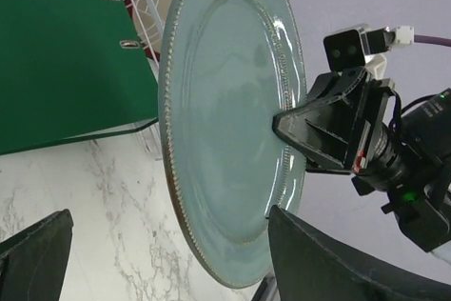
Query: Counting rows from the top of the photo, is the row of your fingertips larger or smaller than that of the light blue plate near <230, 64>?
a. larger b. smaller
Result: a
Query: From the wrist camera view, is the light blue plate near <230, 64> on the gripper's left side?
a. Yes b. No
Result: b
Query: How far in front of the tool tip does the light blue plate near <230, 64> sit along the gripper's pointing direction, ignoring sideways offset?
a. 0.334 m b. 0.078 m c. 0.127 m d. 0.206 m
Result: c
